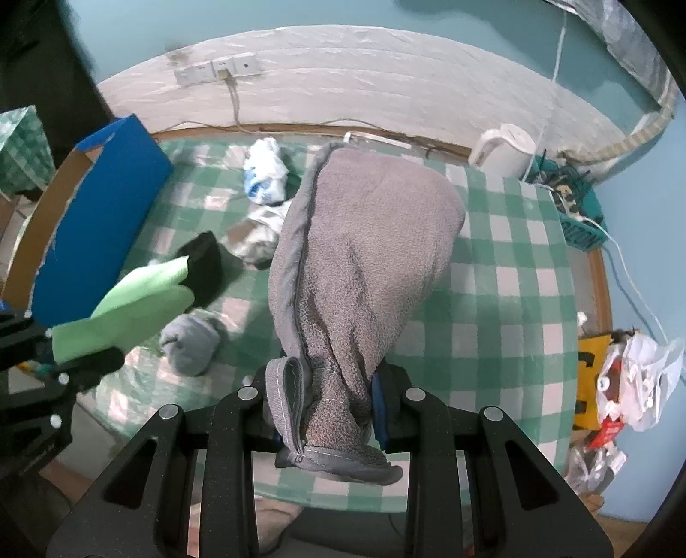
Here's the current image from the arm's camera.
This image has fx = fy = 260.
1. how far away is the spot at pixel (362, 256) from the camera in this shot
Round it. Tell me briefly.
About 12 cm.
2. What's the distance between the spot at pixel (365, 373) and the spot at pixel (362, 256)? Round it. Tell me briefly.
Somewhere around 5 cm.
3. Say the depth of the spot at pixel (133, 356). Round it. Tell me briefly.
Close to 23 cm.
